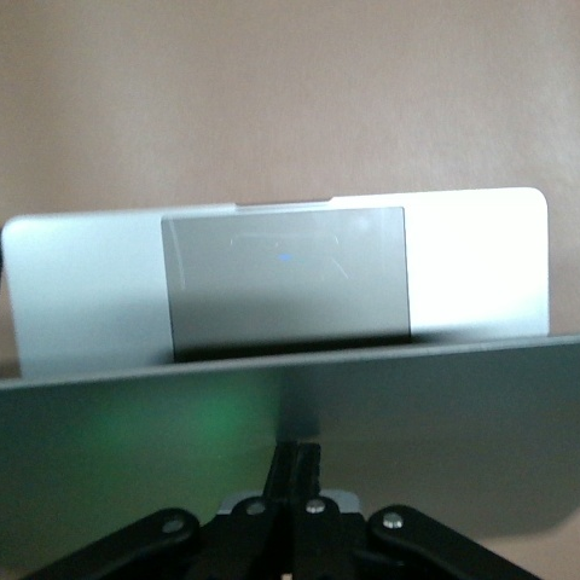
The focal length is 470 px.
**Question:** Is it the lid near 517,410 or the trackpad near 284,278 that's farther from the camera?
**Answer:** the trackpad

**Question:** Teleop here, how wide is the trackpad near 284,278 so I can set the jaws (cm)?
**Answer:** 7.7cm

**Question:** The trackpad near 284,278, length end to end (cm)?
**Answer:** 13.4cm

